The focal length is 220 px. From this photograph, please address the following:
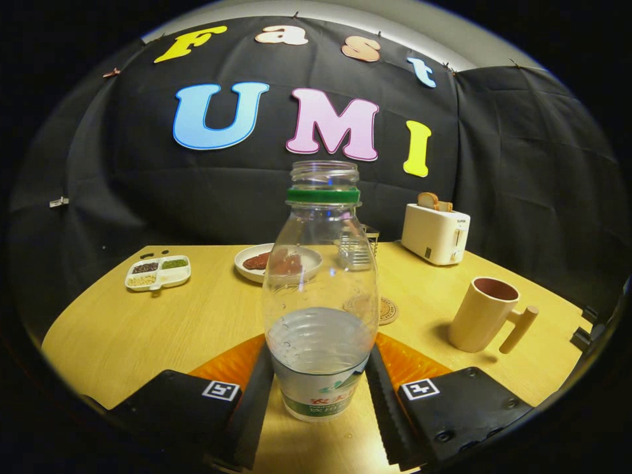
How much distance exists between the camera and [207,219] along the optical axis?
606mm

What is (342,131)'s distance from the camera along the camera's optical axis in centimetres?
68.8

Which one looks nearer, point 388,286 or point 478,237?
point 388,286

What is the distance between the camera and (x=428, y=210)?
565 mm

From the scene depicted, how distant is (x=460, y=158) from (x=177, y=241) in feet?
4.747

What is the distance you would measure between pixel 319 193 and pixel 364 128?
31.66 inches

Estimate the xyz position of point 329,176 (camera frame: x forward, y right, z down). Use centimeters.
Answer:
(8.5, 0.5, -2.9)

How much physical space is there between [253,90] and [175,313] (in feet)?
2.463

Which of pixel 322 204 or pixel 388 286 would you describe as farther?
pixel 388 286

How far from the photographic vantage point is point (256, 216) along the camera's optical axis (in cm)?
65.5

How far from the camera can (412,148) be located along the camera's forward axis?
2.739ft

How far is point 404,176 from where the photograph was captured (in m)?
0.846

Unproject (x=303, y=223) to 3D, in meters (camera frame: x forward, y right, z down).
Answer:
(0.090, -0.005, -0.007)

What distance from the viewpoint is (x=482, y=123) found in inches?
31.80

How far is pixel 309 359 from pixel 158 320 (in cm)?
28.3

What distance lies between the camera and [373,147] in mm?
754

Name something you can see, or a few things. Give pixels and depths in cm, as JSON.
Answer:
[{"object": "cup", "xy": [483, 314], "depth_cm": 19.3}, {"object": "bottle", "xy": [320, 296], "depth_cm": 8.6}]

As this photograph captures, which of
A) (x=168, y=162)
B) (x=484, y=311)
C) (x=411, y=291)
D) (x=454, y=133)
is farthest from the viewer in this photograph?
(x=454, y=133)
